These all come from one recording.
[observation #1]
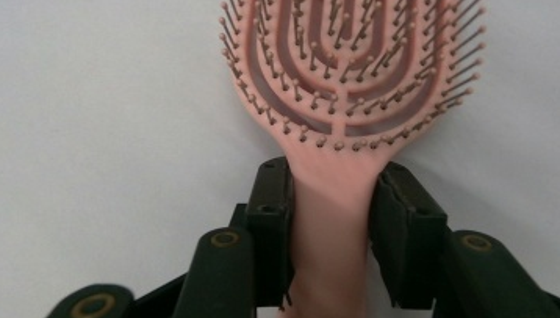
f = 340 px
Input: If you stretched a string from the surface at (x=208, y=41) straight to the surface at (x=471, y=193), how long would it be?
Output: 4 inches
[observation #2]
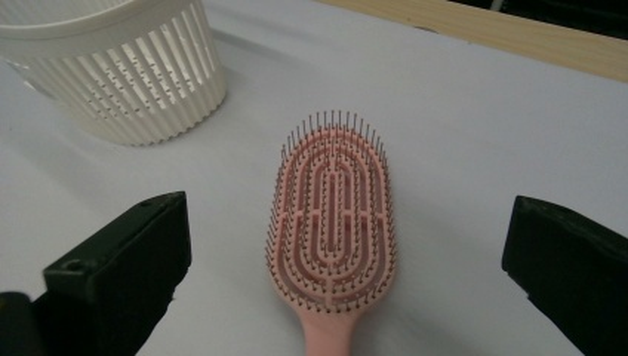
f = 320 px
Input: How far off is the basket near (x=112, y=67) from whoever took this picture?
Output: 7 inches
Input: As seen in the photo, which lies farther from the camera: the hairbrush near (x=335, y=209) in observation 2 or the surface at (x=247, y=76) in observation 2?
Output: the surface at (x=247, y=76) in observation 2
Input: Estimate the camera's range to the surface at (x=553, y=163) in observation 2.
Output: 8 inches
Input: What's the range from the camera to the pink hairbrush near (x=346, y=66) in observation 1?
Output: 3 inches
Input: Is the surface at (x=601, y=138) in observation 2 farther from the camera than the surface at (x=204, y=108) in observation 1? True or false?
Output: true
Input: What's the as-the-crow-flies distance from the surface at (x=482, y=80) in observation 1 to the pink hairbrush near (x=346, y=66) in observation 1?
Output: 2 inches
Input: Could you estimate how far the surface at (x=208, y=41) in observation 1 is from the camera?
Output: 5 inches
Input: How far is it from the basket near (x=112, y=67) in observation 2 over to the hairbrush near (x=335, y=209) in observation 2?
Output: 6 inches
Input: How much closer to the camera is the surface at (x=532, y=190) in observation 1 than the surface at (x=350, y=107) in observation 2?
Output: 6 inches
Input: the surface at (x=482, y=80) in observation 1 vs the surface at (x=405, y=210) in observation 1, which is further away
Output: the surface at (x=482, y=80) in observation 1
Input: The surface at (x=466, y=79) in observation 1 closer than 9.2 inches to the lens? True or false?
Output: true
